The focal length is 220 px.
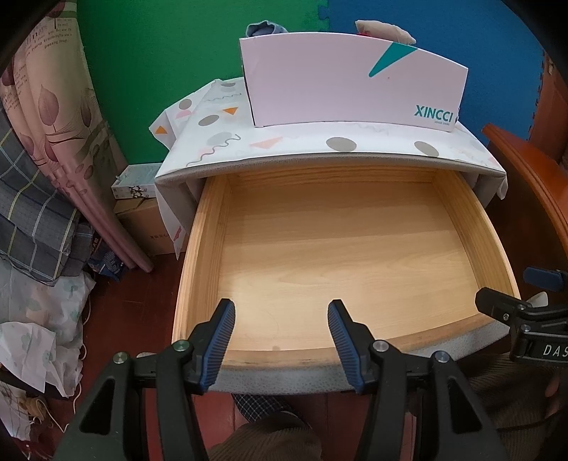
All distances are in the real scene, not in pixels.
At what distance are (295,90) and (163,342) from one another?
2.067 feet

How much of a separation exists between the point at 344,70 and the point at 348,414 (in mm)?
641

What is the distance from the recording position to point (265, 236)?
292 mm

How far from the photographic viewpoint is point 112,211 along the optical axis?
403mm

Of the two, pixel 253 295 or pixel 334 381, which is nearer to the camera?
pixel 334 381

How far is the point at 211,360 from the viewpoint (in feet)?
0.222

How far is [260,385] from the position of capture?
4.20 inches

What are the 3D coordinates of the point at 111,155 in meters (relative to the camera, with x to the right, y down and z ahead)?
(-0.475, -0.250, 0.440)

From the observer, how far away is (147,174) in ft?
1.675

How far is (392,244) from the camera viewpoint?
0.881ft

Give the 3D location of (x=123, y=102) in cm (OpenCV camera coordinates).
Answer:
(-41.7, -37.8, 37.3)

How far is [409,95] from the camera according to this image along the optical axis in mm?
173

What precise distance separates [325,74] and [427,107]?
5.24 inches

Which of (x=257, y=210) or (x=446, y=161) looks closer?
(x=446, y=161)

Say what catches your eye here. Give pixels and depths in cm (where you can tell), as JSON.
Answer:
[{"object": "underwear", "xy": [262, 28]}, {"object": "patterned cloth", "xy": [340, 143], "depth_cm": 18.5}, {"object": "curtain", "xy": [46, 117]}, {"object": "pink shoe box", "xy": [351, 81], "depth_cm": 17.0}, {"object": "cardboard carton", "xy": [149, 227], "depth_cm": 53.5}]

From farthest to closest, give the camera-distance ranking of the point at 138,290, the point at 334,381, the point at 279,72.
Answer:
the point at 138,290 > the point at 279,72 > the point at 334,381

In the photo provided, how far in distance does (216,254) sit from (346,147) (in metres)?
0.190

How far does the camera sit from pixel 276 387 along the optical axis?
0.105m
